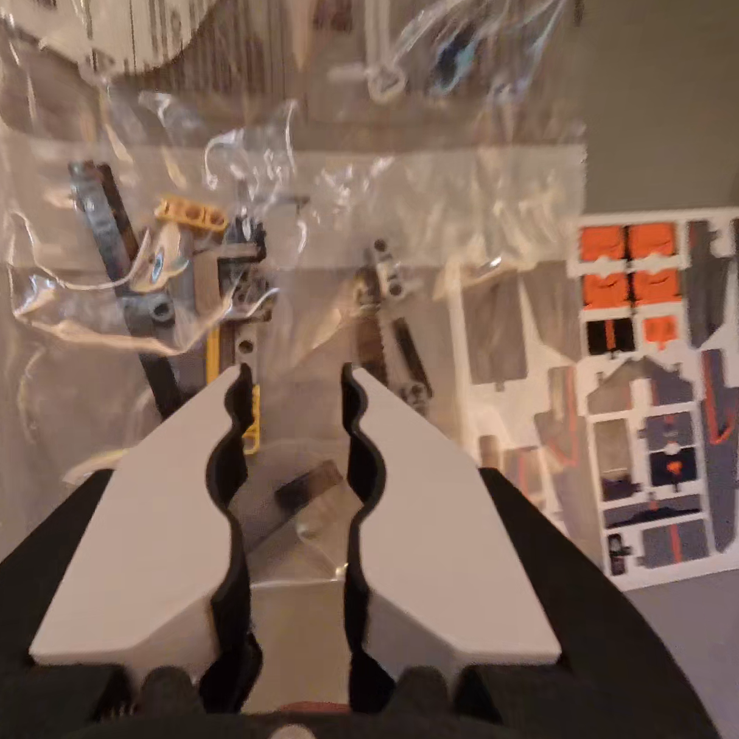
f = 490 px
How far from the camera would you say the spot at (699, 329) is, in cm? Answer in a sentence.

The distance from the camera to the spot at (699, 329) is 22.9 cm.

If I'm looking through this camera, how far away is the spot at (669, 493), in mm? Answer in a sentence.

From where the picture was taken, the spot at (669, 493) is about 217 mm away.

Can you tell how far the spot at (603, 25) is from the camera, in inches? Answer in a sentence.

In camera coordinates, the spot at (603, 25) has a depth of 8.9 in.

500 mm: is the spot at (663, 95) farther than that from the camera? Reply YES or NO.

NO

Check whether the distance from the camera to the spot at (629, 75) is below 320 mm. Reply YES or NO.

YES

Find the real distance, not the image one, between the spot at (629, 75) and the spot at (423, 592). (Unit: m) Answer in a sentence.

From the spot at (629, 75) to the spot at (423, 592) it is 0.235 m.

